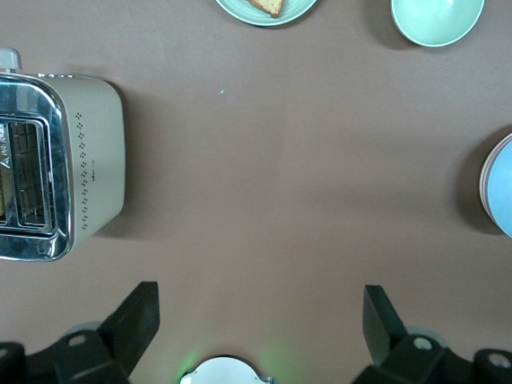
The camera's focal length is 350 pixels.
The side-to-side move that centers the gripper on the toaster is 27 cm left.
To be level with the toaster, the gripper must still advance 27 cm.
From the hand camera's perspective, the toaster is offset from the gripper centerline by 10 cm up.
